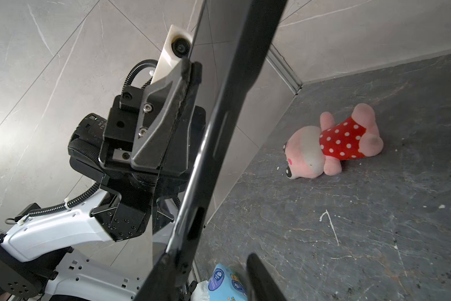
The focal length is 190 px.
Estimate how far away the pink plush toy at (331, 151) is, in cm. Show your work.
Real size ≈ 12.7 cm
Endpoints: (321, 114), (338, 173)
Size in pixels = √((338 − 321)² + (173 − 114)²) = 61 px
Depth = focal length × real size ÷ size in pixels = 190 × 12.7 ÷ 61 = 39.6 cm
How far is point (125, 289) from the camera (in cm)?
39.4
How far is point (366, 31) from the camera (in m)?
0.474
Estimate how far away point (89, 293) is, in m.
0.365
